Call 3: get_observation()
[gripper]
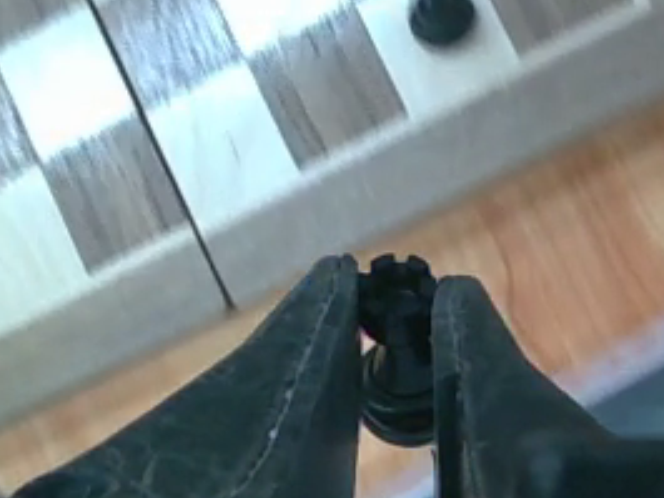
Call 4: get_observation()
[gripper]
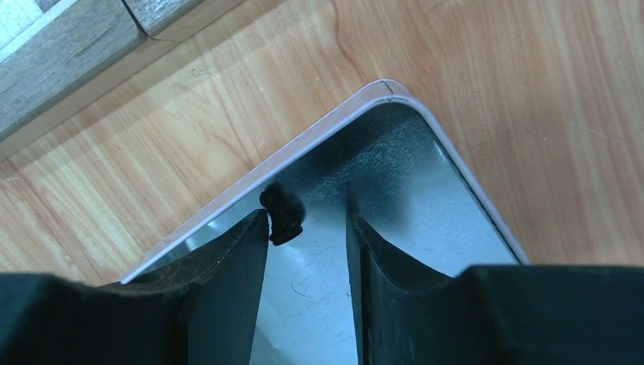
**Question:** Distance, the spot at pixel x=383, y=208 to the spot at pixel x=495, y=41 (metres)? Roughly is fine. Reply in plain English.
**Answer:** Between the spot at pixel x=383, y=208 and the spot at pixel x=495, y=41, the distance is 0.08 m.

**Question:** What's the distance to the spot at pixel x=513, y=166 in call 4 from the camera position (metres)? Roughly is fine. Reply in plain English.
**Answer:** The spot at pixel x=513, y=166 in call 4 lies at roughly 0.14 m from the camera.

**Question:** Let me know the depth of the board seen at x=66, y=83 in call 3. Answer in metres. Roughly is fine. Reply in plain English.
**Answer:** The board seen at x=66, y=83 in call 3 is at a depth of 0.27 m.

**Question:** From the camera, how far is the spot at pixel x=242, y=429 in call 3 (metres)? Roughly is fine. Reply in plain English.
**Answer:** The z-distance from the camera to the spot at pixel x=242, y=429 in call 3 is 0.09 m.

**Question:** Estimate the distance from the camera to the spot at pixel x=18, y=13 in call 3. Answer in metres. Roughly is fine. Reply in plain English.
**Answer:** The range from the camera to the spot at pixel x=18, y=13 in call 3 is 0.27 m.

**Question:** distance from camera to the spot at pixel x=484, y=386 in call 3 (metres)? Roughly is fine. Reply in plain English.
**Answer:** The range from the camera to the spot at pixel x=484, y=386 in call 3 is 0.10 m.

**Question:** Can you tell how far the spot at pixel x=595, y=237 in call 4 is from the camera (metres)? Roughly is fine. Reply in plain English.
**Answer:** The spot at pixel x=595, y=237 in call 4 lies at roughly 0.14 m from the camera.

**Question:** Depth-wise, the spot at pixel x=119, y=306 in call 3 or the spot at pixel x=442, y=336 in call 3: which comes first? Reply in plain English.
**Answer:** Of the spot at pixel x=442, y=336 in call 3 and the spot at pixel x=119, y=306 in call 3, the one nearer the lens is the spot at pixel x=442, y=336 in call 3.

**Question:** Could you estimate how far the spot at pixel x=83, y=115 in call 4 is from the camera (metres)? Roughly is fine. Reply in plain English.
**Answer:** The z-distance from the camera to the spot at pixel x=83, y=115 in call 4 is 0.15 m.

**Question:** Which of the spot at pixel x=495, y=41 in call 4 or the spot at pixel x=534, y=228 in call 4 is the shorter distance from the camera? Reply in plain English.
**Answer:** Of the spot at pixel x=495, y=41 in call 4 and the spot at pixel x=534, y=228 in call 4, nearest the camera position is the spot at pixel x=495, y=41 in call 4.

